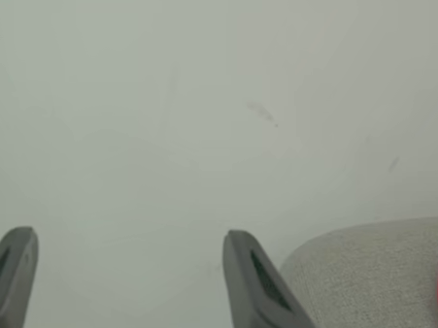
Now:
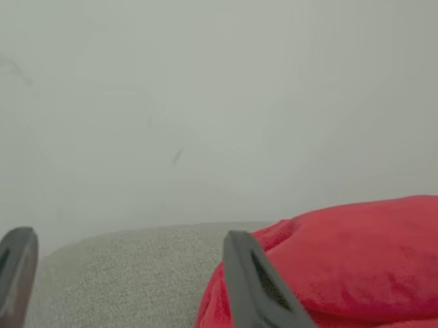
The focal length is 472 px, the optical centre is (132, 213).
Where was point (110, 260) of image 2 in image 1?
[359, 242]
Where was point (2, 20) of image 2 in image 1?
[254, 77]
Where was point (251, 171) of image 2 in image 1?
out of view
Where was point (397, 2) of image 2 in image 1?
out of view
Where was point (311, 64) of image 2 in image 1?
out of view
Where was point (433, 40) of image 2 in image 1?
out of view
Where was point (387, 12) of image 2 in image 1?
out of view
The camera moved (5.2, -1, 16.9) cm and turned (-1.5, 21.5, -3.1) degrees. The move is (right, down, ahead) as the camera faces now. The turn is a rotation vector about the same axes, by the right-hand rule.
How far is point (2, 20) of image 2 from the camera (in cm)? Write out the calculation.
Match in image 1: (254, 77)
Lens distortion: small
With the camera's turn undone = (254, 77) rotated by (1.5, -21.5, 3.1) degrees = (82, 69)
Disparity in x = 82 - 2 = 80 px
Pixels from centre = 82 - 132 = -50 px
Depth = (focal length * move right - pixels from centre * move ahead) / disparity = (472 * 5.2 - (-50) * 16.9) / 80 = (2454.4 - (-845)) / 80 = 3299.4 / 80 = 41.2 cm
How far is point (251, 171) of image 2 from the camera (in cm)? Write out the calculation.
Match in image 1: out of view, so can't triangulate
Estimated depth: about 51.7 cm
